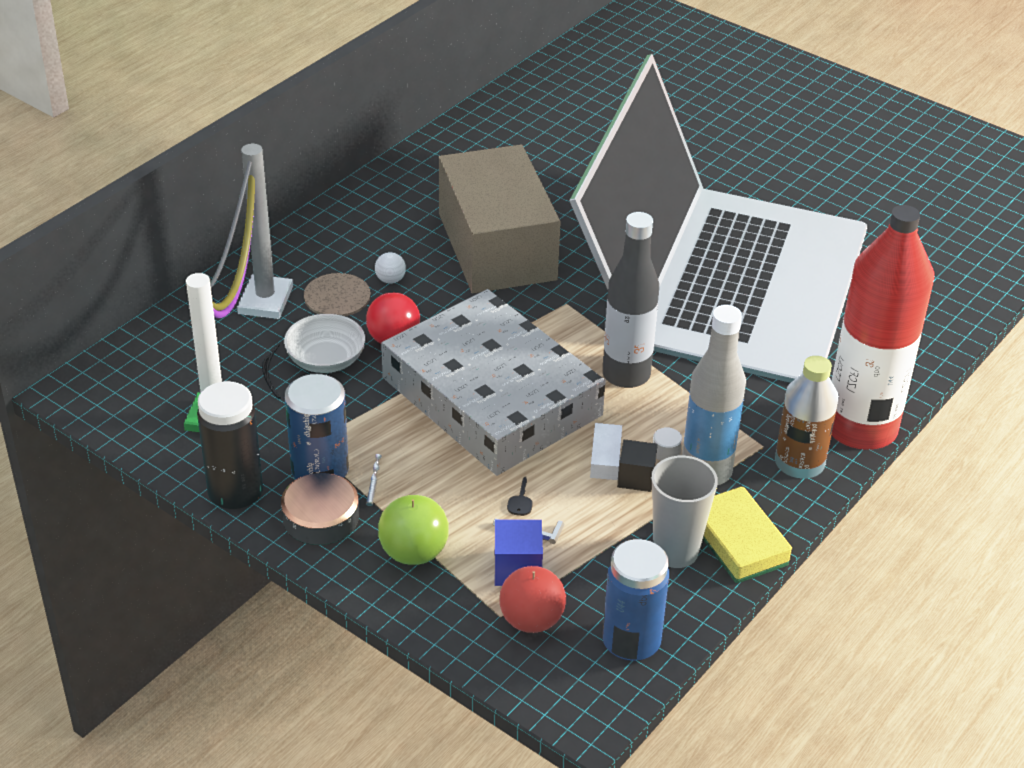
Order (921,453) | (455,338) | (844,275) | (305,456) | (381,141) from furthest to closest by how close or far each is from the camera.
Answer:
(921,453) > (381,141) > (844,275) > (455,338) > (305,456)

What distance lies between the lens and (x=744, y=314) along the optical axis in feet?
7.276

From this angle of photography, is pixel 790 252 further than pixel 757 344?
Yes

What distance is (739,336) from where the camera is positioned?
2.183m

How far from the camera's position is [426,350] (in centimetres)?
207.8

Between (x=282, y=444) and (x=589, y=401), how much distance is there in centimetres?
36.3

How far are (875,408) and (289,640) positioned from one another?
106.5 cm

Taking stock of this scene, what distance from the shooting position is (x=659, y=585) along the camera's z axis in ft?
5.713

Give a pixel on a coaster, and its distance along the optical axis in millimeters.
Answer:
(337, 294), 2243 millimeters

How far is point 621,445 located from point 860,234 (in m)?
0.531

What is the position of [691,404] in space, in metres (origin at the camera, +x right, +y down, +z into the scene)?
(0.200, 0.023, 1.942)

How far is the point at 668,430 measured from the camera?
2.031 meters

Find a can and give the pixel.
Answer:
[317, 426]

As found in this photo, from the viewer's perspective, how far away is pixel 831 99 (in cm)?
262.1

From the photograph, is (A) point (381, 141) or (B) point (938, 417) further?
(B) point (938, 417)

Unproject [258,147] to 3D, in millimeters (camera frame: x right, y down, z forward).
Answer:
(-303, -283, 2085)

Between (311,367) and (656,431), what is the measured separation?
0.423 meters

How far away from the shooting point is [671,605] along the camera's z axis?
1.867m

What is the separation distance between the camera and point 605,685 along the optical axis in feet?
5.855
